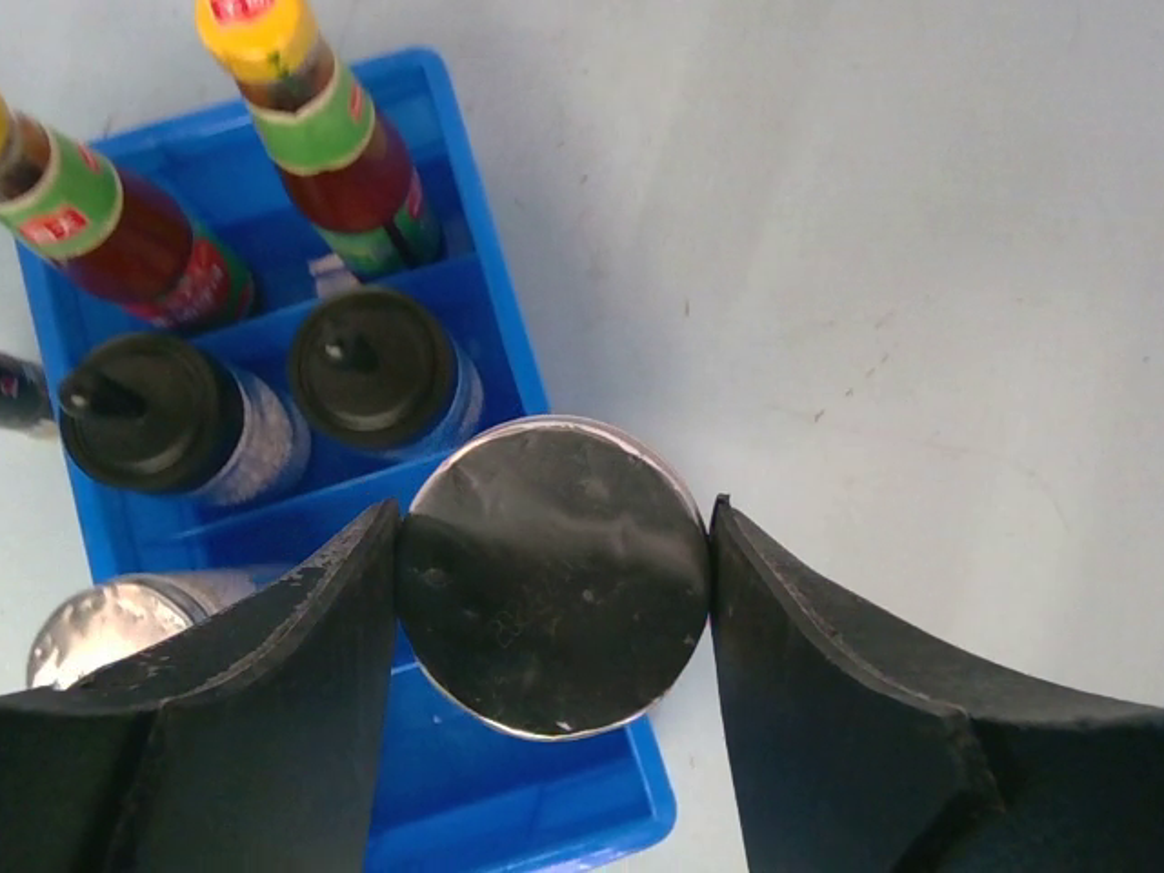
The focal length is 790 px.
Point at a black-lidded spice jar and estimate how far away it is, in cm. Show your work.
Location: (180, 428)
Opposite edges: (171, 495), (197, 350)
Apparent size = sqrt((197 - 171)^2 + (495 - 350)^2) = 147 px
Physical size: about 5.5 cm
Distance = focal length * physical size / apparent size = 790 * 5.5 / 147 = 29.6 cm
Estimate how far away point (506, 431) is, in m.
0.137
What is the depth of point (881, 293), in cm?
41.4
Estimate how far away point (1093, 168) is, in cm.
42.2
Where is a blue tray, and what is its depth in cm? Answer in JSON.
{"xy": [497, 801], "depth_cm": 37.9}
